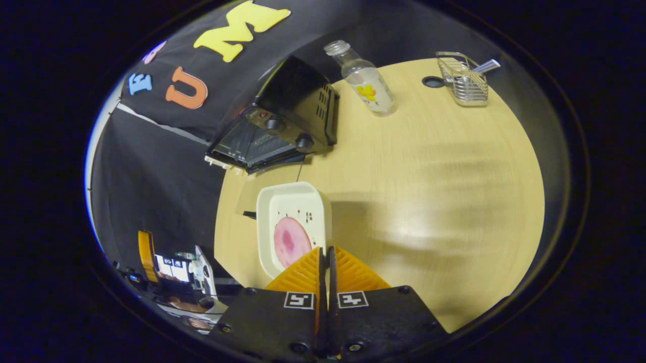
[request] Let me know the depth of the surface at <371, 214>. [millimetres] Leave out the unit.
[reply] 232
[request] How do the surface at <246, 247> and the white square dish located at <315, 207> compare, which is closer to the camera?
[reply] white square dish located at <315, 207>
[request] Which lies at a shorter distance from the camera: the surface at <381, 132> or the surface at <287, 178>?
[reply] surface at <381, 132>
[request] At what distance from the camera does the surface at <391, 88> appear? [millimetres] Leave out the unit.
[reply] 290
[request] farther from camera: the surface at <400, 144> than the surface at <401, 237>? Return a boolean.
[reply] true
